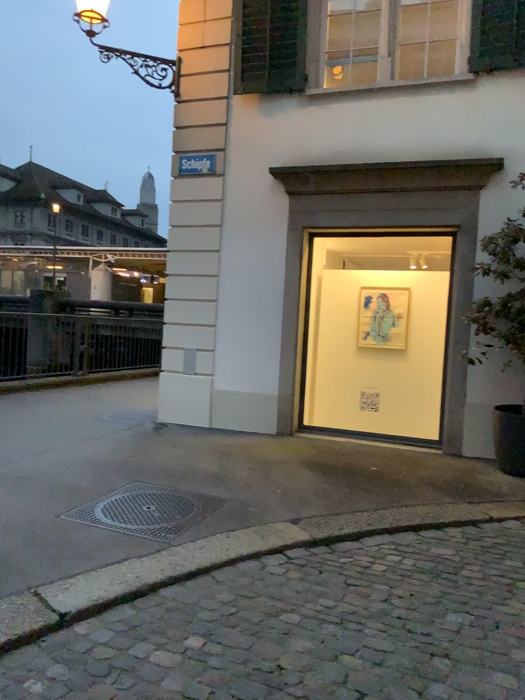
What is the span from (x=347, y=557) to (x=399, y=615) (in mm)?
624

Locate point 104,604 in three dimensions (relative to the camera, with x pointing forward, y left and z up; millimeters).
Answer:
(2639, 717, -1192)

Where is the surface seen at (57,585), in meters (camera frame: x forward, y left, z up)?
(2.76, 0.97, -1.16)

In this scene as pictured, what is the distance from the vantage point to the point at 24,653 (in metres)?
2.31

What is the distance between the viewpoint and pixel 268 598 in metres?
2.73

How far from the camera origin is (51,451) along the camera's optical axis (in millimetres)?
4863

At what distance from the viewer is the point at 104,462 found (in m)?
4.68

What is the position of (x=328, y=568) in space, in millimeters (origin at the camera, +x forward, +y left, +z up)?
(3066, -353, -1197)

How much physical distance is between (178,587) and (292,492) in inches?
61.1

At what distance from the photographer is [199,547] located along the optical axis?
3.25 meters

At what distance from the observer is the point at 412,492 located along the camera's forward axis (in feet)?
14.3

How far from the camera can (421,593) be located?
2.82 meters

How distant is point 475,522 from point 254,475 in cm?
166

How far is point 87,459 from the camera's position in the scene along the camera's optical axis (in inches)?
186

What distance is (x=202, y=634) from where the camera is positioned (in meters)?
2.44
